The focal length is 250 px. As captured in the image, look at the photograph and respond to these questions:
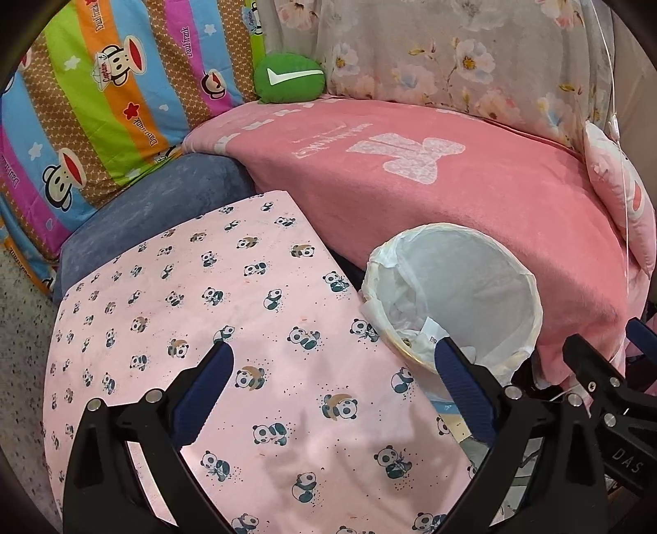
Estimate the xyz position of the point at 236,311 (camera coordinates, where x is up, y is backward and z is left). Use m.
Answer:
(-0.054, -0.306, 0.126)

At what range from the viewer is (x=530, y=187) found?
395mm

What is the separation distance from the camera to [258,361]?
0.846ft

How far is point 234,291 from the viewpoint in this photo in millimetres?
329

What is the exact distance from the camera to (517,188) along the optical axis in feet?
1.289

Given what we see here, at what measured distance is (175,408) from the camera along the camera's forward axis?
6.1 cm

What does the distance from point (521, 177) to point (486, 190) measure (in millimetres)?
151

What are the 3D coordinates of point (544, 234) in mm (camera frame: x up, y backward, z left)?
(58, -308, -347)

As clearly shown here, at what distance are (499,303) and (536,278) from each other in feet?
0.256

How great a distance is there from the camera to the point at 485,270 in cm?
36.2

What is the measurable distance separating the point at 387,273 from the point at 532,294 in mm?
210

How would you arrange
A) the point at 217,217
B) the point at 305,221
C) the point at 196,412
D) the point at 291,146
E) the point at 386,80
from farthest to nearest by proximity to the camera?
the point at 386,80 > the point at 291,146 > the point at 217,217 > the point at 305,221 > the point at 196,412

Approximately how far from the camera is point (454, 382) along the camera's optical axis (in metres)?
0.088

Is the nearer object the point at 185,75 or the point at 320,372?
the point at 320,372

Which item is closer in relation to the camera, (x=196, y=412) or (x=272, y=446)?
(x=196, y=412)

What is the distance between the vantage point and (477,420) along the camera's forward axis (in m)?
0.066

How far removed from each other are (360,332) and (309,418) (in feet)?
0.361

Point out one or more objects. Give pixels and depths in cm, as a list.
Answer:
- panda-print cloth (230, 329): 28.8 cm
